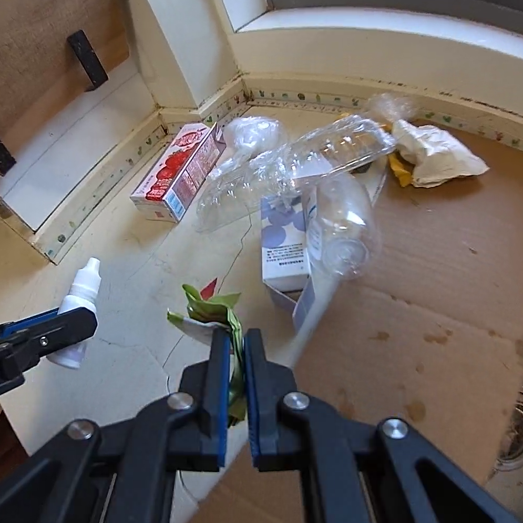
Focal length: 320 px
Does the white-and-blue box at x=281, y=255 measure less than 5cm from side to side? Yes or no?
Yes.
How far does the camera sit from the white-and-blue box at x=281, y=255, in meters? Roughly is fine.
0.24m.
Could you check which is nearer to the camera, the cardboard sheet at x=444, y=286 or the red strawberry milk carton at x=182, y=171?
The cardboard sheet.
